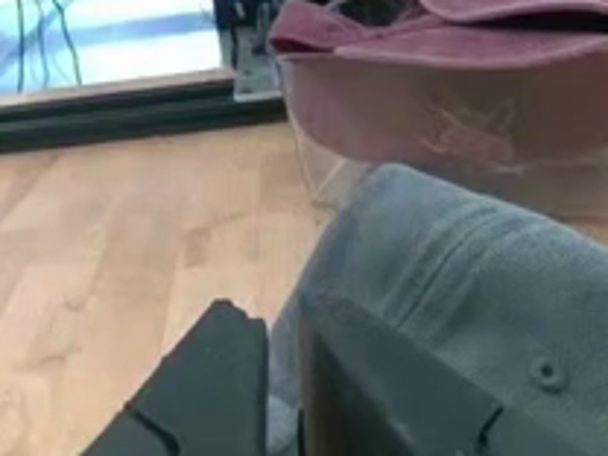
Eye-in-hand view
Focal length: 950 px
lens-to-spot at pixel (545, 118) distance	50.0 cm
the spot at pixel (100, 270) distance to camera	54.9 cm
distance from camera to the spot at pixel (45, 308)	51.6 cm
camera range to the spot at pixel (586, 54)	46.7 cm
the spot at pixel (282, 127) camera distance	73.7 cm
